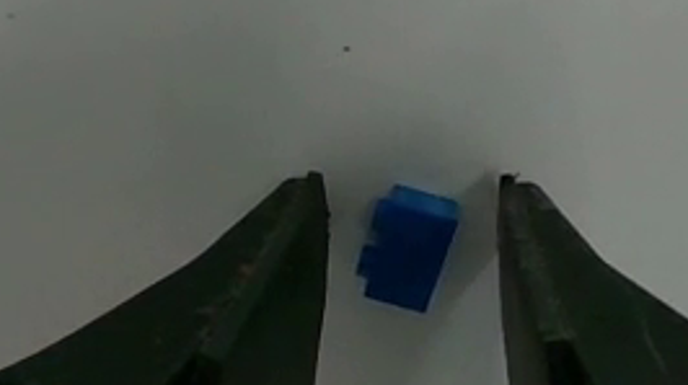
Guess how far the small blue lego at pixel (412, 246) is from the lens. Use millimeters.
147 millimeters or so.

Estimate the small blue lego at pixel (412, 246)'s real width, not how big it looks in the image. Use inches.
I'd put it at 0.5 inches.

